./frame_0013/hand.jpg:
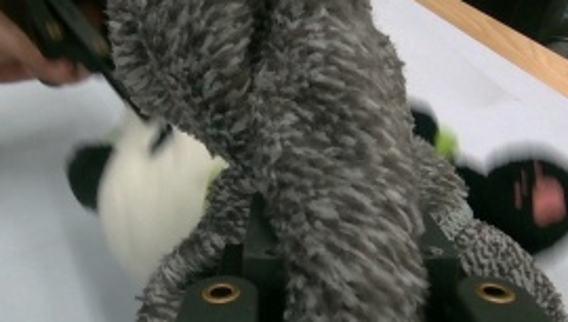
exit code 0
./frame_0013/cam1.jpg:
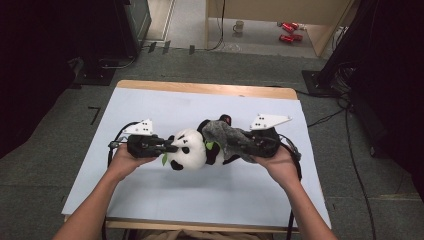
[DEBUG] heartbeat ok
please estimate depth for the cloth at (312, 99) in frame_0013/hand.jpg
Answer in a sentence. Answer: The camera is separated from the cloth at (312, 99) in frame_0013/hand.jpg by 0.084 metres.
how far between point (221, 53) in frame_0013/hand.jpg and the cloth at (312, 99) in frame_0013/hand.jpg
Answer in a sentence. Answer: Going straight from point (221, 53) in frame_0013/hand.jpg to the cloth at (312, 99) in frame_0013/hand.jpg covers 0.021 metres.
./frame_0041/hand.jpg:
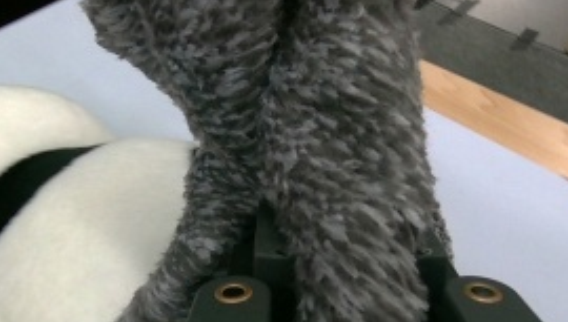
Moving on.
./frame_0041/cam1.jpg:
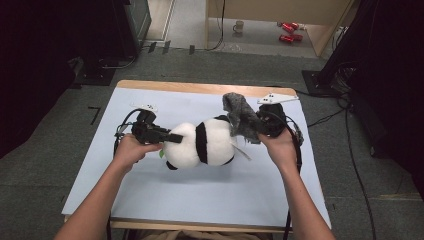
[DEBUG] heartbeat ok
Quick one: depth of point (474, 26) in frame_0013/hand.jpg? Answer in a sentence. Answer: Along the camera's viewing axis, point (474, 26) in frame_0013/hand.jpg is 0.505 metres out.
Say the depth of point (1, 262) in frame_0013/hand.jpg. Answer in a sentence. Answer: The camera sees point (1, 262) in frame_0013/hand.jpg at a depth of 0.318 metres.
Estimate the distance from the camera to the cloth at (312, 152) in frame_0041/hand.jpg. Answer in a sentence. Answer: The cloth at (312, 152) in frame_0041/hand.jpg lies at roughly 0.079 metres from the camera.
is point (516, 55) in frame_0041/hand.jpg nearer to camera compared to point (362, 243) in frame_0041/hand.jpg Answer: No
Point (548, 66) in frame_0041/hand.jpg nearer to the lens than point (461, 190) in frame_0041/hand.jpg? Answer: No
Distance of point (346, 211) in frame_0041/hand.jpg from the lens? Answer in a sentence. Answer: Point (346, 211) in frame_0041/hand.jpg has a depth from the camera of 0.074 metres.
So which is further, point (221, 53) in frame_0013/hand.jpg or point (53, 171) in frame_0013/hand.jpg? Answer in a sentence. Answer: Between point (221, 53) in frame_0013/hand.jpg and point (53, 171) in frame_0013/hand.jpg, the greater distance from the camera belongs to point (53, 171) in frame_0013/hand.jpg.
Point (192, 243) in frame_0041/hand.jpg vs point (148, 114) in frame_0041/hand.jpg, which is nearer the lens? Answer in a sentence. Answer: Between point (192, 243) in frame_0041/hand.jpg and point (148, 114) in frame_0041/hand.jpg, the lens is nearest to point (192, 243) in frame_0041/hand.jpg.
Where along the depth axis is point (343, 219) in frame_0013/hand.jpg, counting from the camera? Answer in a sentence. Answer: Judging by eye, point (343, 219) in frame_0013/hand.jpg is 0.075 metres from the camera.
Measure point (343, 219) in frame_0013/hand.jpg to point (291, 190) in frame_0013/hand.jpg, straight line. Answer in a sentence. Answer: Taking depth into account, point (343, 219) in frame_0013/hand.jpg and point (291, 190) in frame_0013/hand.jpg are 0.012 metres apart.
